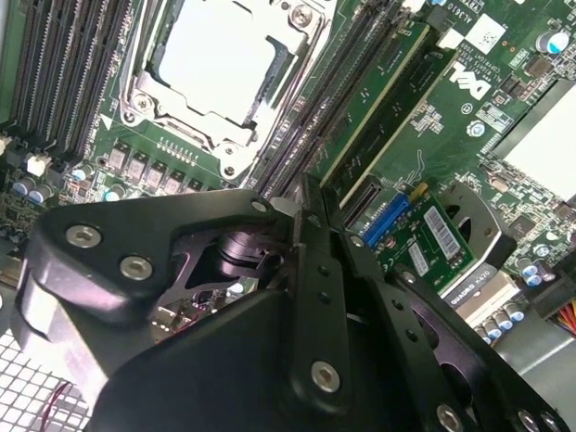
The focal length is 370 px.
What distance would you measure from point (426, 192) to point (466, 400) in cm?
10.5

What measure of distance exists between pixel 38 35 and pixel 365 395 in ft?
0.643

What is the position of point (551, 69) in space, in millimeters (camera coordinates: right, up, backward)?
(117, 65, -161)

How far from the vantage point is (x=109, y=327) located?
0.068m

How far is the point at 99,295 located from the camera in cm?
6.6

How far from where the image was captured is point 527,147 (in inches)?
6.65

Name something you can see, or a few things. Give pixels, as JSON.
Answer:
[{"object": "similar green stick", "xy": [413, 120]}]

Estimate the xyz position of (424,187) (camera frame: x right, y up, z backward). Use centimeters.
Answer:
(6.8, 1.4, -18.4)

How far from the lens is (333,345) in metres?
0.073

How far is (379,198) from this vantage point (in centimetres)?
19.9

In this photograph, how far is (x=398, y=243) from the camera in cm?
17.9

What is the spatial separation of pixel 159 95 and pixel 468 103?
0.145 metres

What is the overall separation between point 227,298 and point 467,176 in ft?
0.527

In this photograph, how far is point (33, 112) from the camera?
0.181 meters

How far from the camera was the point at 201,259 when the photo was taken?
0.110m

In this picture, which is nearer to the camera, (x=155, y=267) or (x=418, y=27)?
(x=155, y=267)

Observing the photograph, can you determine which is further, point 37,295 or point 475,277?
point 475,277

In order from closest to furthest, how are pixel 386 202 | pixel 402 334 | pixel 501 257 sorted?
pixel 402 334, pixel 501 257, pixel 386 202
